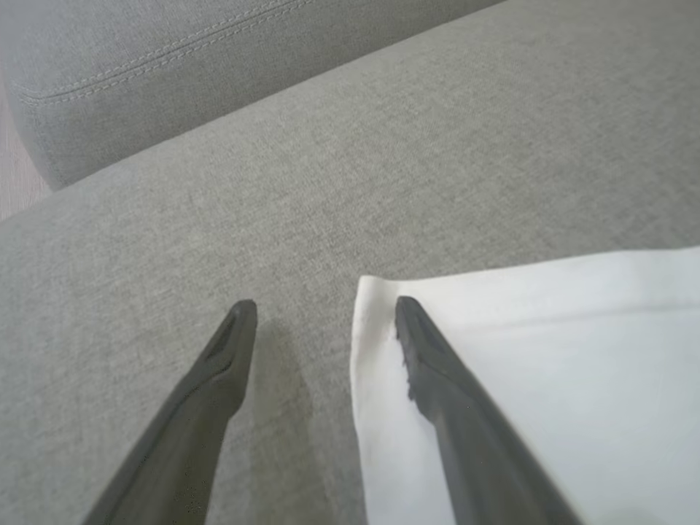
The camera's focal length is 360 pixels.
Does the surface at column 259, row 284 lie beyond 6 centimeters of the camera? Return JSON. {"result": true}
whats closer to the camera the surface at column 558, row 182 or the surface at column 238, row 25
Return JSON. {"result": "surface at column 558, row 182"}
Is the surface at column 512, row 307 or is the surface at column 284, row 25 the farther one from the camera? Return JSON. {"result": "surface at column 284, row 25"}
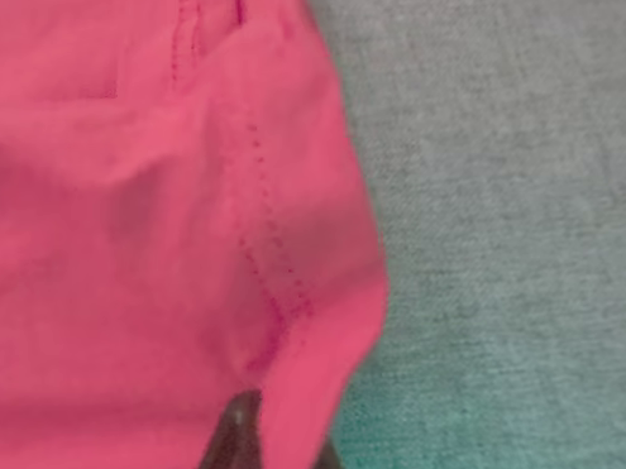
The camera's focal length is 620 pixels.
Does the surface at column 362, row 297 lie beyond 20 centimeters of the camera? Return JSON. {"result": false}
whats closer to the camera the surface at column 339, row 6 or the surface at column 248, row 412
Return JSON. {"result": "surface at column 248, row 412"}
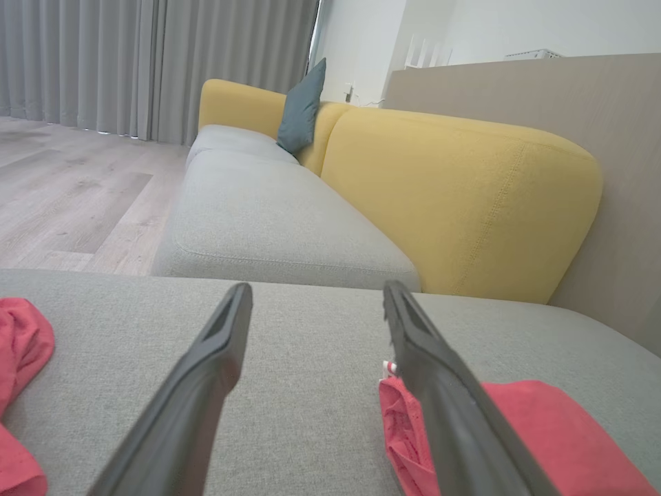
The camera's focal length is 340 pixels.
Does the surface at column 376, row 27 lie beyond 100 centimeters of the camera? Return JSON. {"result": true}
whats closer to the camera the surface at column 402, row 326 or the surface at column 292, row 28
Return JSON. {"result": "surface at column 402, row 326"}
